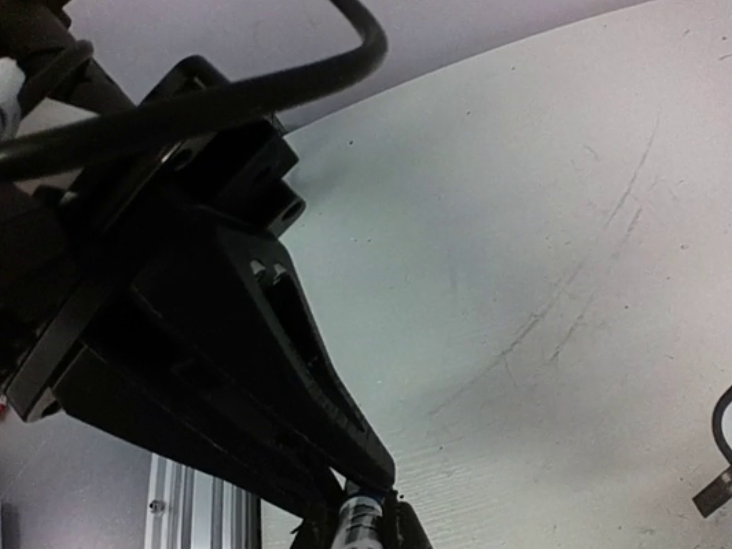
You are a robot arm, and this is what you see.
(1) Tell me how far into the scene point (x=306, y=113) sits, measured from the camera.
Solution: Roughly 573 millimeters from the viewpoint.
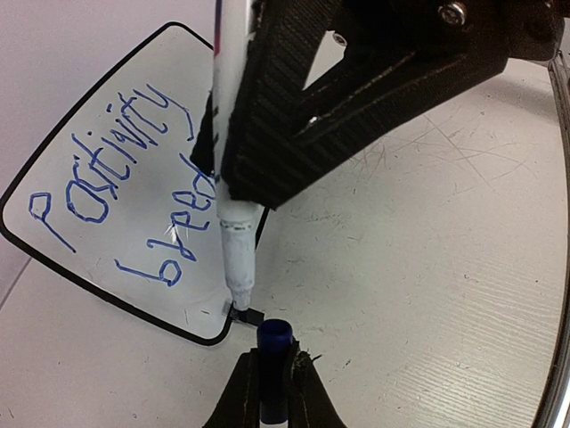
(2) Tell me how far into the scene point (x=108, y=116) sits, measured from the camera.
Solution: Roughly 226 millimeters from the viewpoint.
